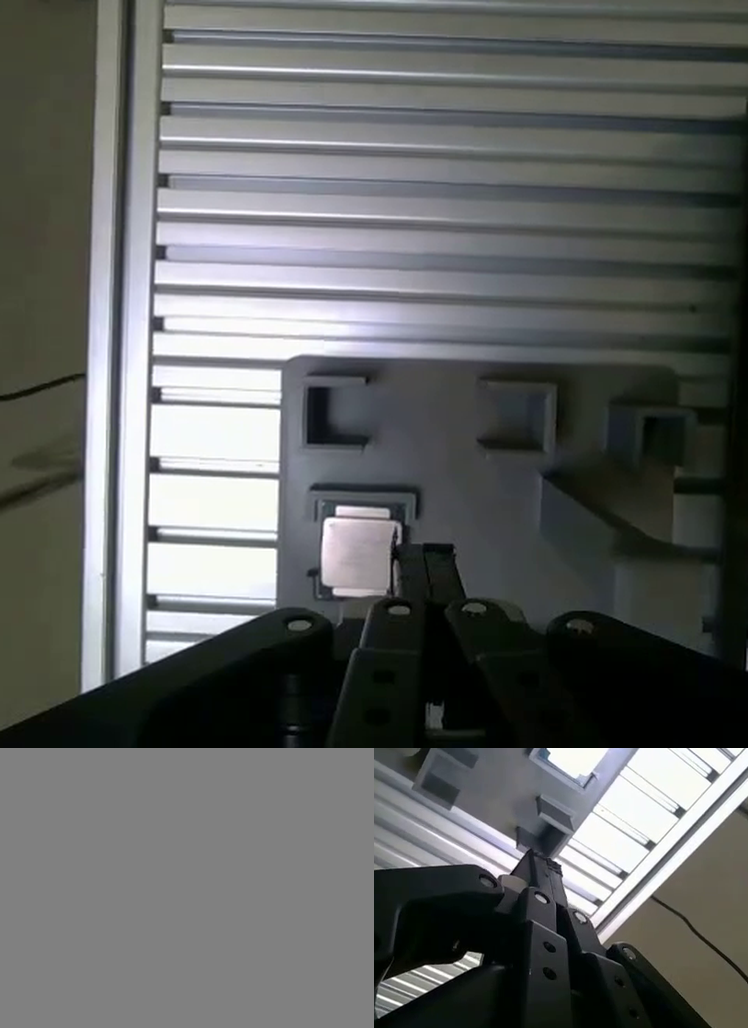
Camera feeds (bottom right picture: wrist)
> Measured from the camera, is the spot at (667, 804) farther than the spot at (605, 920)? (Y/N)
N.
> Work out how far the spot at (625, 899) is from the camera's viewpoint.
About 0.394 m from the camera.
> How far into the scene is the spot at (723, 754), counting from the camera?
It's 0.321 m away.
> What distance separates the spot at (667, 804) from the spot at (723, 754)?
Just about 0.059 m.
